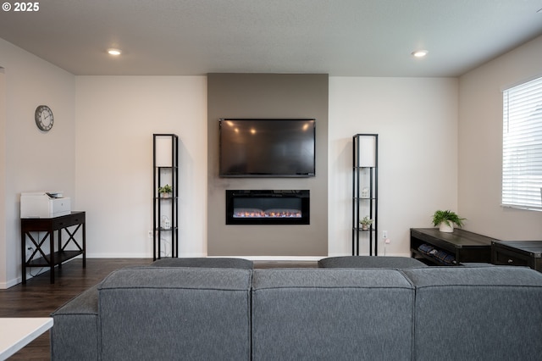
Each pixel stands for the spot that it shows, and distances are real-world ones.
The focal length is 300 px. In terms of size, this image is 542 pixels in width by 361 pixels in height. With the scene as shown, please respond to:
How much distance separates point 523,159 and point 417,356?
3.27 m

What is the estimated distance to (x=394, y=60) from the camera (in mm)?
3879

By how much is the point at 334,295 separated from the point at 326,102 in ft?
12.0

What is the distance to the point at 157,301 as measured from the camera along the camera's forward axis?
1146mm

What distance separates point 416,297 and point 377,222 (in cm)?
338

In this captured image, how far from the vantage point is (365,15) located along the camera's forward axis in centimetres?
279

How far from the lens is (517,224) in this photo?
3449mm

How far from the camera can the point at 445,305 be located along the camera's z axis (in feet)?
3.83

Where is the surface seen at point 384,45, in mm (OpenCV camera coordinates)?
(1282, -1521, 3424)

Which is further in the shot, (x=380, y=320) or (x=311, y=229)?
(x=311, y=229)

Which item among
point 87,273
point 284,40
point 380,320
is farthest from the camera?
point 87,273

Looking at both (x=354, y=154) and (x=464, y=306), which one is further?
(x=354, y=154)

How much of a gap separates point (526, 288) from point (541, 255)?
1693 millimetres

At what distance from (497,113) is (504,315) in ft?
11.4

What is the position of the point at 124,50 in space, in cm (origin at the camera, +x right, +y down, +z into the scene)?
(-173, -153, 357)

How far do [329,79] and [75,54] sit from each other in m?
3.35

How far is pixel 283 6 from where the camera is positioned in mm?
2627

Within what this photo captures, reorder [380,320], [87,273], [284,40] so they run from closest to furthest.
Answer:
[380,320]
[284,40]
[87,273]

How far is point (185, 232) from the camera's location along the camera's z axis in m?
4.53

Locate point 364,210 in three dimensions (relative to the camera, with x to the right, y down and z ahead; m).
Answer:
(1.41, 0.45, 4.57)

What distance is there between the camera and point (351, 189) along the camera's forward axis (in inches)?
179

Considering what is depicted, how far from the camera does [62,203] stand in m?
3.71
